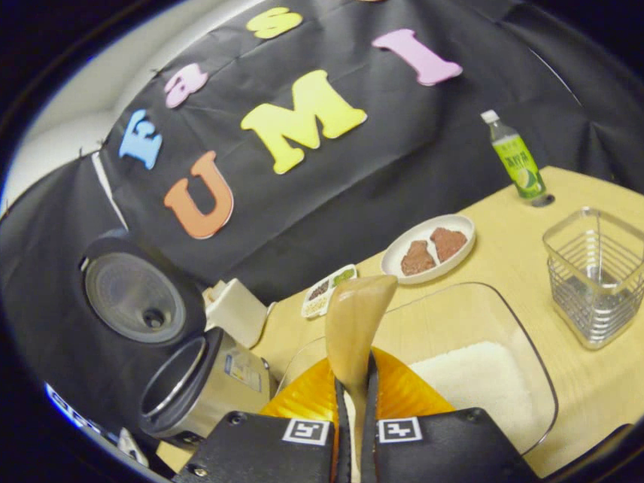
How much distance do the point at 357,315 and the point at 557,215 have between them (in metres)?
0.457

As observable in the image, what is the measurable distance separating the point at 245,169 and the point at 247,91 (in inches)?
14.20

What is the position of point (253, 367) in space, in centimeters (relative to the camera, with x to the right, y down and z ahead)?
(-10.7, 20.3, 29.9)

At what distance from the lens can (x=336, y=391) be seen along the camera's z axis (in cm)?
8.7

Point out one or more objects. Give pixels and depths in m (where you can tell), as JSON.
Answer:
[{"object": "clear glass tray", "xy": [472, 320]}, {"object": "wooden spoon", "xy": [356, 320], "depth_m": 0.097}, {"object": "bench", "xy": [622, 388]}]

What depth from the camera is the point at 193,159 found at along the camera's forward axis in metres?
0.798

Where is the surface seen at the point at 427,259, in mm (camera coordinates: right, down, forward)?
(202, 38, 434)

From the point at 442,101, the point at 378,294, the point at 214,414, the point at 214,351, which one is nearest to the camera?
the point at 378,294

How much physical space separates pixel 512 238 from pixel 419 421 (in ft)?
1.372

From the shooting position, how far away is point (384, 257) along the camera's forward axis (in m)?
0.529

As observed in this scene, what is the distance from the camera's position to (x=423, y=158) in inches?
26.35

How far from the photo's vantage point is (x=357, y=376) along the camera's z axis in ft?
0.313

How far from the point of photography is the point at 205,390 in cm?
19.5

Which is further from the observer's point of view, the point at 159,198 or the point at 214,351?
the point at 159,198

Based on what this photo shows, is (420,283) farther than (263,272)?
No

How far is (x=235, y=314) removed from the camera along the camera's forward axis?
0.605 m

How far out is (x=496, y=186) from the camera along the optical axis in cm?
61.5

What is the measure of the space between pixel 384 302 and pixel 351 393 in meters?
0.054
